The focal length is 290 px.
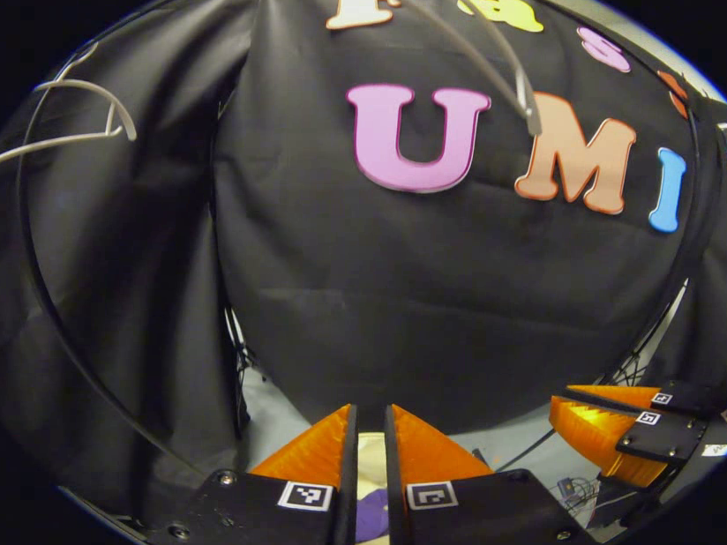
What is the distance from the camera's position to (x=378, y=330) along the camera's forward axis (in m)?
0.691

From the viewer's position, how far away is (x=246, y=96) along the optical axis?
54.2cm

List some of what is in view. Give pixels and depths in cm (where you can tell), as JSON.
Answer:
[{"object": "black cloth wall", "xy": [426, 299], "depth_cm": 65.8}, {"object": "light grey floor", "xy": [272, 414]}, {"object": "thin black curved rod", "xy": [40, 290]}]

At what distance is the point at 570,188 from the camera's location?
470 mm

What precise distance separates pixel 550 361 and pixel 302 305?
68.7cm

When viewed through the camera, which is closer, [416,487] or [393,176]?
[416,487]

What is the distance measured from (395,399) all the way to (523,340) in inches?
16.62

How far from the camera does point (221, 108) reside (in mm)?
534

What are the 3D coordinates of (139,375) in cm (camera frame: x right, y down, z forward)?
(-49.9, 25.0, 43.9)

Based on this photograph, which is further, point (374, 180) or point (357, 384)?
point (357, 384)

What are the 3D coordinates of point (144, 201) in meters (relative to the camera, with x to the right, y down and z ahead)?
(-0.444, -0.169, 0.428)

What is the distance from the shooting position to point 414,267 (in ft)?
2.075

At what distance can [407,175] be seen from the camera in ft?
1.866

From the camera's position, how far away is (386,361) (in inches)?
28.29

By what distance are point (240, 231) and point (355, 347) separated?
0.452m

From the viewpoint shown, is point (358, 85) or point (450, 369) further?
point (450, 369)

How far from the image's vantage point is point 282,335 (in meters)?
0.728

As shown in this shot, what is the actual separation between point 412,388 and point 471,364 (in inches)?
7.47
